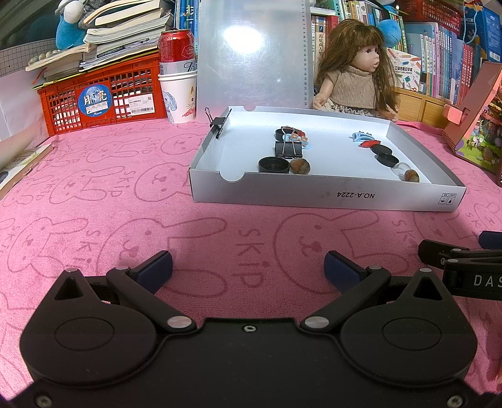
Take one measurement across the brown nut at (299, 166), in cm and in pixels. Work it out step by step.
True size ≈ 2.2 cm
Endpoints: (290, 166), (310, 166)
Size in pixels = 310 − 290 = 20 px
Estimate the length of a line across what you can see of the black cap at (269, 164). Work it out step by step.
True size ≈ 3.4 cm
Endpoints: (258, 164), (289, 164)
Size in pixels = 289 − 258 = 31 px
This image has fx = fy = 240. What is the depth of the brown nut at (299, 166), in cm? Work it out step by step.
Depth = focal length × true size ÷ size in pixels = 240 × 2.2 ÷ 20 = 26.4 cm
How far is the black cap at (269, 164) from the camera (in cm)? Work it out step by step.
Depth = focal length × true size ÷ size in pixels = 240 × 3.4 ÷ 31 = 26.3 cm
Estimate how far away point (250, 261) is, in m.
0.159
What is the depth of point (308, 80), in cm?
39.7
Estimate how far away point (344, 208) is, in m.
0.202
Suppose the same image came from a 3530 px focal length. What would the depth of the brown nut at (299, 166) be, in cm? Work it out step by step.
Depth = focal length × true size ÷ size in pixels = 3530 × 2.2 ÷ 20 = 388.3 cm
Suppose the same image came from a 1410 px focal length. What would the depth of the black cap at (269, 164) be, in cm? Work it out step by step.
Depth = focal length × true size ÷ size in pixels = 1410 × 3.4 ÷ 31 = 154.6 cm
